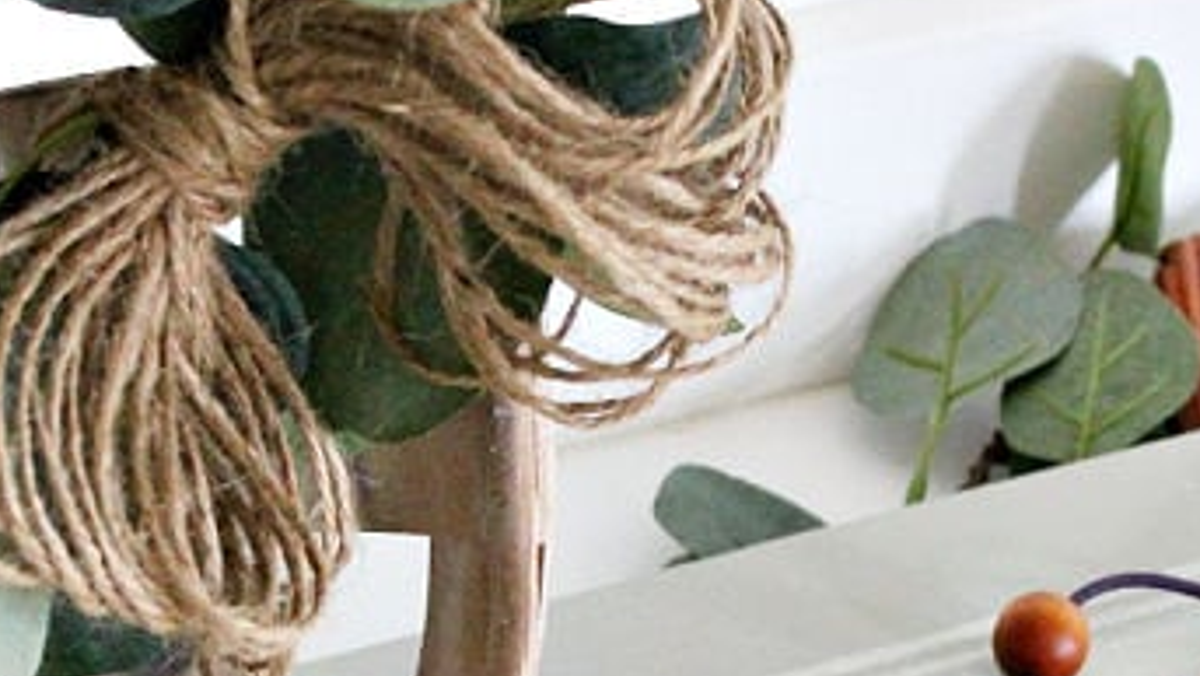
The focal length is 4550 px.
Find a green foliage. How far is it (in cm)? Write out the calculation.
Location: (1040, 323)
Endpoints: (904, 495), (1173, 131)
Apparent span = sqrt((1173 - 904)^2 + (495 - 131)^2) = 453 px
Physical span: about 12.7 cm
Distance from the camera = focal length * physical span / apparent span = 4550 * 12.7 / 453 = 127.6 cm
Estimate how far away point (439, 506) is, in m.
1.012
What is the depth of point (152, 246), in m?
0.898
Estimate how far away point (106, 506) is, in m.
0.896
